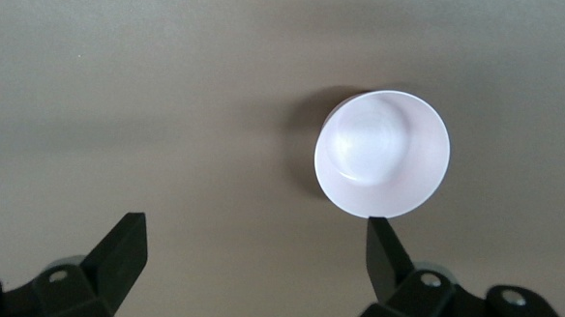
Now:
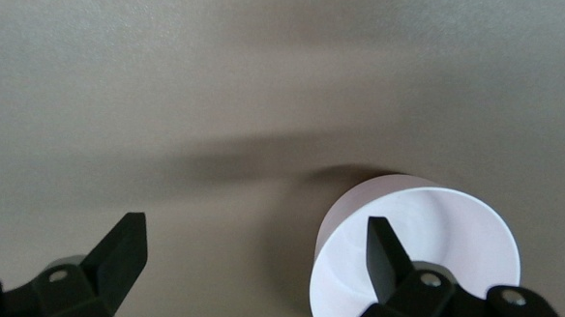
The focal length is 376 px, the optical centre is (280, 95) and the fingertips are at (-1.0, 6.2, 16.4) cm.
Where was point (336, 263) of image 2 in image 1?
[331, 152]
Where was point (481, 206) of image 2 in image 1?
[422, 103]
